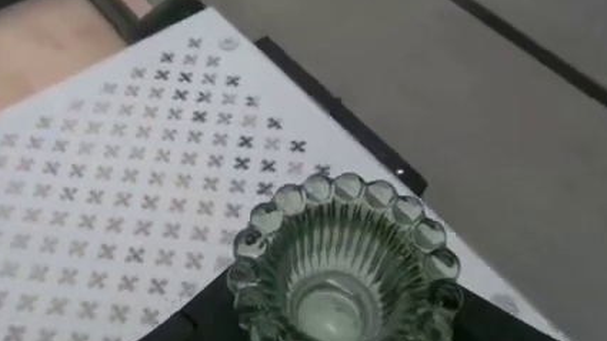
In this picture, how far from the camera is the surface at (383, 13)? Round it.
Answer:
1.8 m
Is the surface at (143, 54) or is the surface at (573, 110) the farther one from the camera?
Answer:
the surface at (573, 110)
Let me know the depth of the surface at (577, 240). Round it.
Answer:
1.3 m
Work out how far the surface at (244, 27) is from the camera's viewpoint. Round it.
Answer:
1.7 m
What's the range from the camera to the surface at (452, 37)? Round it.
Answer:
1.7 m
